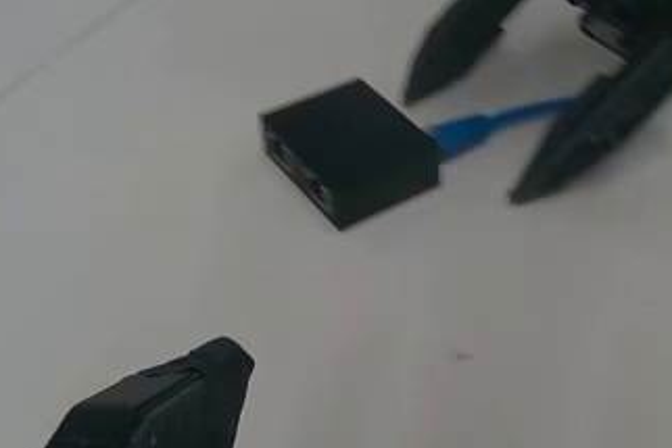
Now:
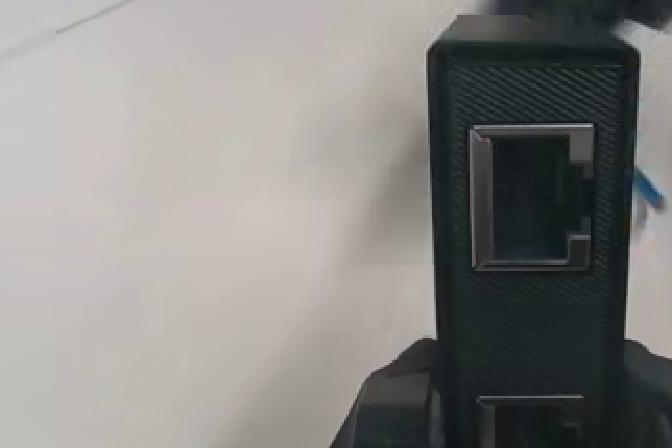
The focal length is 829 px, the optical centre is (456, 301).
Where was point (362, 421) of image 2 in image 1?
on the gripper
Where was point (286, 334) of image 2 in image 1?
hidden
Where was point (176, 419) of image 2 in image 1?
out of view
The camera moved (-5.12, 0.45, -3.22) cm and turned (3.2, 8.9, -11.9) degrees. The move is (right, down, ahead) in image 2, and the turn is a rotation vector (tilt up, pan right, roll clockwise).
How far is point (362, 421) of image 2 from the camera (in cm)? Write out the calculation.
Match in image 1: it moves with the camera, so can't triangulate
Estimated depth ≈ 7.5 cm
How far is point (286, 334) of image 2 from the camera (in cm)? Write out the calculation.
Match in image 1: hidden, so can't triangulate
Estimated depth ≈ 25.3 cm
